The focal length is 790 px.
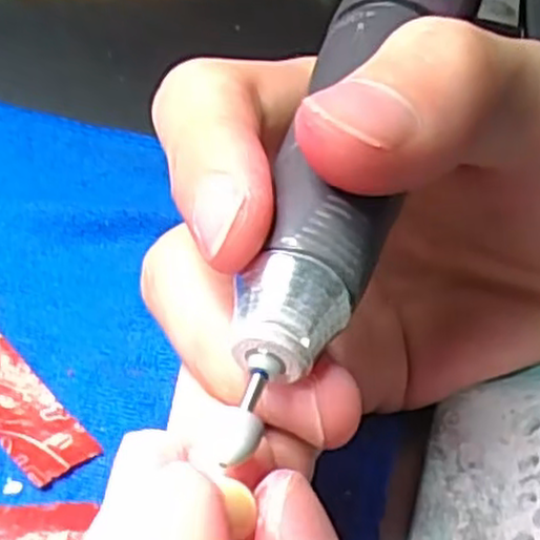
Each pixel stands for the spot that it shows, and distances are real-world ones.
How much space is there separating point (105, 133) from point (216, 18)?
6.08 inches

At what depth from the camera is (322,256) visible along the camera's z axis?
11.4 cm

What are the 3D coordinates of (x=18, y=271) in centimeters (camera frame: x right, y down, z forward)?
(-6.8, 0.1, 21.3)

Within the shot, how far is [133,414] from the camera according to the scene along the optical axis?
18.2cm

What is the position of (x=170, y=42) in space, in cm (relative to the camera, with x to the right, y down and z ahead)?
(-5.0, -11.4, 40.4)

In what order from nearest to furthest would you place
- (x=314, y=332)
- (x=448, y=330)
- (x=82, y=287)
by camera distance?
1. (x=314, y=332)
2. (x=448, y=330)
3. (x=82, y=287)

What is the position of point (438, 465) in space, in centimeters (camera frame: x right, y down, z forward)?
(3.7, 4.3, 17.2)

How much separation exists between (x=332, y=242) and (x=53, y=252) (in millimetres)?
126

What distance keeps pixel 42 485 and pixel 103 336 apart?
46 millimetres

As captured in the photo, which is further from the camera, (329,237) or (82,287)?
(82,287)

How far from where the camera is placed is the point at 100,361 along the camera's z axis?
0.634ft

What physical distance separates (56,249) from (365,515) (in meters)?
0.113

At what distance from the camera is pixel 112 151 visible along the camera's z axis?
0.844 feet

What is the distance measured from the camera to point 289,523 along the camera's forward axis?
0.329 feet

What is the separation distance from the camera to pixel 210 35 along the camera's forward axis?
40.5 cm

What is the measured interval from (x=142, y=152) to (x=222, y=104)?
129mm

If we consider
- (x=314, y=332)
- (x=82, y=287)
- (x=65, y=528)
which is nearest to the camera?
(x=314, y=332)

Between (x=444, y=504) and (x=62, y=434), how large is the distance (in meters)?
0.086

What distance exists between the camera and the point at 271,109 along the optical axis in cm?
15.1

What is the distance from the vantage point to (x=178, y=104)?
0.468ft

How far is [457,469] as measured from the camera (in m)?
0.170

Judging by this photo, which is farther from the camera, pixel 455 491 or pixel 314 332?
pixel 455 491
